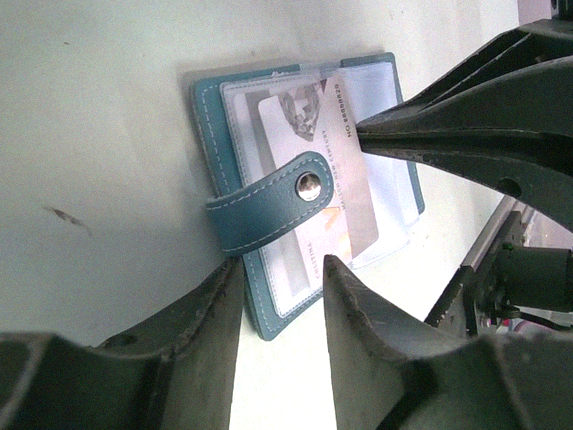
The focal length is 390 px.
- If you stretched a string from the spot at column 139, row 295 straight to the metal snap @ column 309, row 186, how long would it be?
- 6.6 centimetres.
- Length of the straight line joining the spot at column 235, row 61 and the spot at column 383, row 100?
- 9.6 centimetres.
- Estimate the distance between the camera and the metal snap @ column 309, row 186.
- 13.7 centimetres.
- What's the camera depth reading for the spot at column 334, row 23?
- 20.3 centimetres.
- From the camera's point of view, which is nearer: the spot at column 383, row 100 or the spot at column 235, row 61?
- The spot at column 235, row 61.
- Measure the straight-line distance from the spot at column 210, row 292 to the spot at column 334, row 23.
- 16.2 centimetres.
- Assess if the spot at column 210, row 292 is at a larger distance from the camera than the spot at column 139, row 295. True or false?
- False.
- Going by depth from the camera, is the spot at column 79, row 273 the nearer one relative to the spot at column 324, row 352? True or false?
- True.
